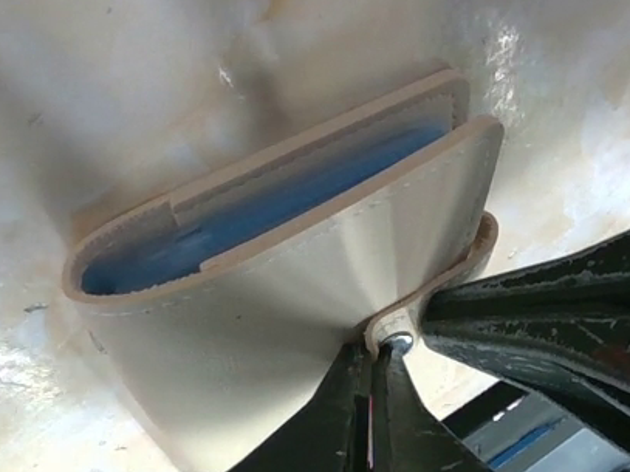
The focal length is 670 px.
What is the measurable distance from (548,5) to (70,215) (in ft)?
0.30

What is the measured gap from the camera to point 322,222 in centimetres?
10.7

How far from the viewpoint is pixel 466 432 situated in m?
0.29

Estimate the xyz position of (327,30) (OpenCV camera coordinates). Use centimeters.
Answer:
(0.2, -3.1, 10.2)

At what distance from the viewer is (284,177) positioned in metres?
0.11

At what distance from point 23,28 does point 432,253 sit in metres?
0.08

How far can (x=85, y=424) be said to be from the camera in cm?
14.0

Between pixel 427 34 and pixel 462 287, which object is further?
pixel 462 287

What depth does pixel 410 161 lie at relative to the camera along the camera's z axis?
11.1 centimetres

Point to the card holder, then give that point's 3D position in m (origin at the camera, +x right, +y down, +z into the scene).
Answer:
(305, 237), at (-0.001, 0.000, 0.107)

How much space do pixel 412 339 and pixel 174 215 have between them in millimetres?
65

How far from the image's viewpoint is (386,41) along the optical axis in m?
0.11

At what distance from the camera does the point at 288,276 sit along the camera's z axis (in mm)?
112

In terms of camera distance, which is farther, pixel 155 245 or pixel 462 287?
pixel 462 287

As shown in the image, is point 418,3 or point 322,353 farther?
point 322,353

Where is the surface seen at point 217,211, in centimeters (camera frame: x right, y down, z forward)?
(-1.6, -0.4, 11.0)

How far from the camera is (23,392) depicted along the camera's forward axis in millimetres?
123

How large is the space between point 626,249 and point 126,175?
7.9 cm
